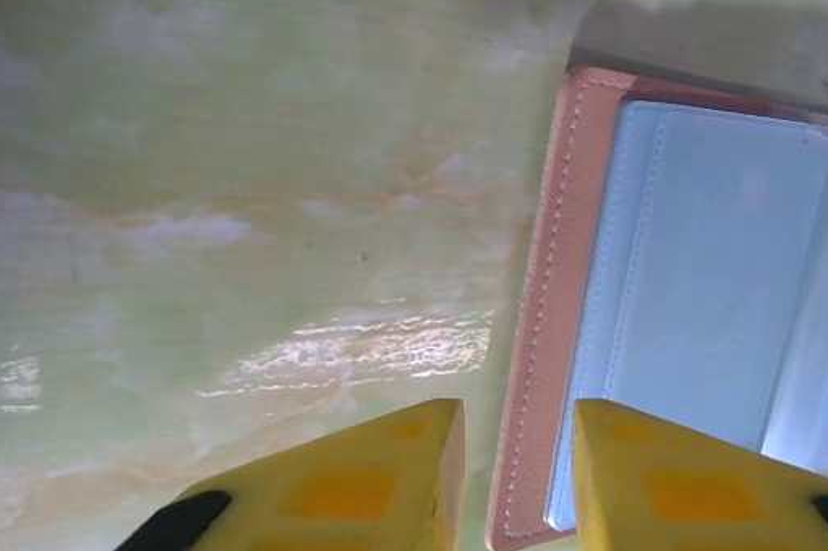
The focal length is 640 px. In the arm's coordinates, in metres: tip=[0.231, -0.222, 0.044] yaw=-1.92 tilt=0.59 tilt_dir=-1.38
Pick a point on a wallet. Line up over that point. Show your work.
Wallet: at (746, 261)
Going straight down, the gripper lands at: (434, 313)
Error right in the picture ≈ 0.071 m
Error up in the picture ≈ 0.003 m
Picture right, in the arm's axes = (cos(yaw), sin(yaw)) = (cos(-1.92), sin(-1.92)) = (-0.342, -0.940)
Picture up, in the arm's axes = (-sin(yaw), cos(yaw)) = (0.940, -0.342)
Move = error right × picture right + error up × picture up = 0.071 × (-0.342, -0.940) + 0.003 × (0.940, -0.342) = (-0.021, -0.068) m
Goal = tip + move = (0.231, -0.222) + (-0.021, -0.068) = (0.210, -0.290) m
Distance to move = √((-0.021)² + (-0.068)²) = 0.071 m
Lined up before moving (within 0.02 m)? 0.071 ≥ 0.02, so no
